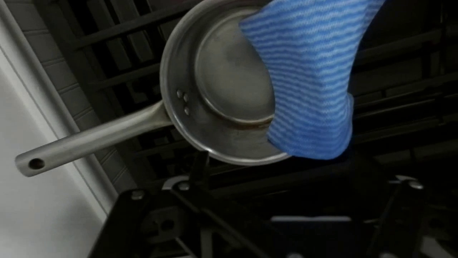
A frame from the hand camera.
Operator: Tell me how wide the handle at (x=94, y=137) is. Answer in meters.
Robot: I'd estimate 0.022 m.
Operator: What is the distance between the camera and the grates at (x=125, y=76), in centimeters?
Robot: I'd say 31.1 cm.
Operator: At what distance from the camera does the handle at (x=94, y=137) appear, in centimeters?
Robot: Roughly 24.8 cm.
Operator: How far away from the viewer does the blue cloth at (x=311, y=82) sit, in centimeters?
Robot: 20.5 cm.
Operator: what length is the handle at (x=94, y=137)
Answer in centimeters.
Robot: Probably 14.7 cm.
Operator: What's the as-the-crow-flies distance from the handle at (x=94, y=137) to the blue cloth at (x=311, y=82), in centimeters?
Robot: The distance is about 20.1 cm.
